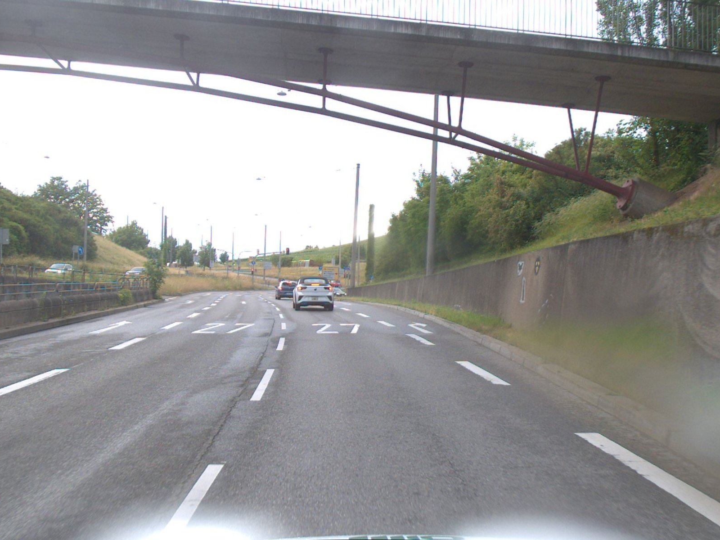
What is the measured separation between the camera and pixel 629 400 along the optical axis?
8114mm

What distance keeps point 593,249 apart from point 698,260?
4481mm

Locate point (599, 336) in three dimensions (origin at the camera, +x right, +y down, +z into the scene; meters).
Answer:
(4.37, 1.16, 13.21)

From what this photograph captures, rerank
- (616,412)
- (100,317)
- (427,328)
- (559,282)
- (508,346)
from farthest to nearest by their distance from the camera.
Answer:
(100,317) → (427,328) → (559,282) → (508,346) → (616,412)

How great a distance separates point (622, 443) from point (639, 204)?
528 inches

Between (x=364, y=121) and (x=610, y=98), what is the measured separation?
6.84 meters

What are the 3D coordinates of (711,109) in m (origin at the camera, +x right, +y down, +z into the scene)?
(9.80, -4.26, 20.11)

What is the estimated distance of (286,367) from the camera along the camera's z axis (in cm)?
1205

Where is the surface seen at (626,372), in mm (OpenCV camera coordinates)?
(3548, 1299, 9641)

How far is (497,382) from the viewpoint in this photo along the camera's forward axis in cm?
1046

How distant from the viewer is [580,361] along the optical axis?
425 inches

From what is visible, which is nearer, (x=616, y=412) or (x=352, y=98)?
(x=616, y=412)

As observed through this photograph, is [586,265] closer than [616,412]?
No

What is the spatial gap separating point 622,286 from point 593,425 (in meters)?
5.52

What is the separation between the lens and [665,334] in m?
10.6

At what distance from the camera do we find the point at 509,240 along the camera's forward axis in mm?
30084

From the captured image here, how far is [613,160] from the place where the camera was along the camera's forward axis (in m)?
28.9

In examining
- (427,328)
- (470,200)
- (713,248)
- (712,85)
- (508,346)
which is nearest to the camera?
(713,248)

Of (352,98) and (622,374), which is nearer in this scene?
(622,374)

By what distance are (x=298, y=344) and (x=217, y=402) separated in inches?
289

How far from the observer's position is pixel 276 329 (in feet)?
66.6

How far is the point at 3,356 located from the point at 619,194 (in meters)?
15.1

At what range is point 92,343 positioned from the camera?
16.0 m
